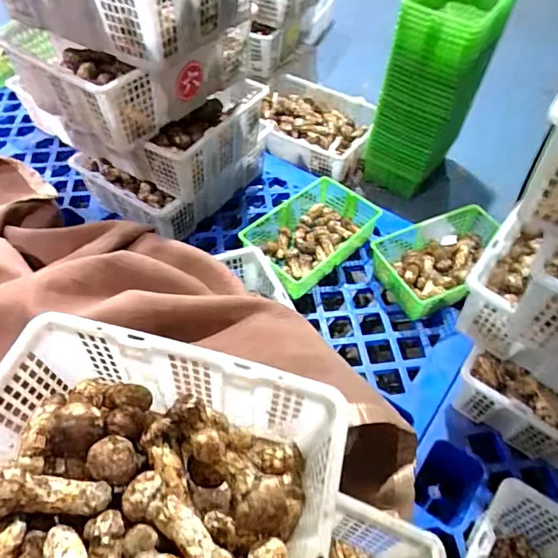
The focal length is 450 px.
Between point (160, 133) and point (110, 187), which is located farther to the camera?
point (110, 187)

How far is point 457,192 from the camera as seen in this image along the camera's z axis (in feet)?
5.22

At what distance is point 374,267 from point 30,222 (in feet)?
2.80

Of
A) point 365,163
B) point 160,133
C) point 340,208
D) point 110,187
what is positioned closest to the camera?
point 160,133

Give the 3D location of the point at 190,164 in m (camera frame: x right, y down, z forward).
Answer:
(-0.203, -0.262, 1.030)

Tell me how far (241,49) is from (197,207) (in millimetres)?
404

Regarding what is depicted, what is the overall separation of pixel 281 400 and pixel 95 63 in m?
0.89

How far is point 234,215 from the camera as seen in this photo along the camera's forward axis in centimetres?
134.4

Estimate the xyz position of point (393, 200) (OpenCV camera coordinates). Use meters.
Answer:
(0.408, -0.279, 1.605)

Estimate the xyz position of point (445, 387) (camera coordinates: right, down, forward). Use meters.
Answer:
(0.358, 0.234, 0.967)

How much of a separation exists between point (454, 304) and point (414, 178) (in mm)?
590

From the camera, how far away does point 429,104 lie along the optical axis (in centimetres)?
130.9

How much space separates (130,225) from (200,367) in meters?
0.62

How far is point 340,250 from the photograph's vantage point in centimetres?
111.5

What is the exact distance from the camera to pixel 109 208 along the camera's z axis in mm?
1305

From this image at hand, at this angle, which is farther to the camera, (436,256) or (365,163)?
(365,163)

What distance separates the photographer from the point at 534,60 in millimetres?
1378

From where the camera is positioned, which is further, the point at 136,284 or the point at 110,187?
the point at 110,187

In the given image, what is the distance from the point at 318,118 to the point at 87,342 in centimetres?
143.3

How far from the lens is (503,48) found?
1.35 m

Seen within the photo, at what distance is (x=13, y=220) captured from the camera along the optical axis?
104.0 cm

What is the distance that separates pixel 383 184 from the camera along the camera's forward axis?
1.58 metres

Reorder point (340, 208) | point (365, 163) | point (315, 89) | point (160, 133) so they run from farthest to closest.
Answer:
point (315, 89) > point (365, 163) > point (340, 208) > point (160, 133)
